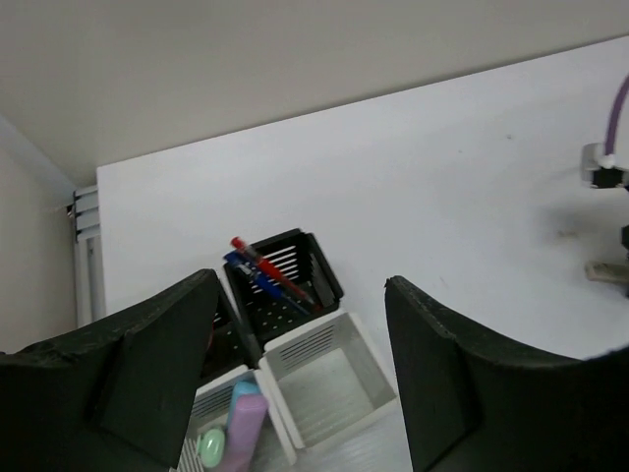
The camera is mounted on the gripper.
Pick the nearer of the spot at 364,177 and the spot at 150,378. the spot at 150,378
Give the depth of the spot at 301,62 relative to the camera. approximately 20.0 in
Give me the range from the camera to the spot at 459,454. approximately 3.0 in
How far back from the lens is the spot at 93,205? approximately 20.3 in
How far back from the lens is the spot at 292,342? approximately 12.0 in
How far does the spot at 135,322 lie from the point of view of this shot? approximately 3.6 in
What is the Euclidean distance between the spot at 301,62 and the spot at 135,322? approximately 19.2 in
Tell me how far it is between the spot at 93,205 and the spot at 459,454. approximately 21.8 in
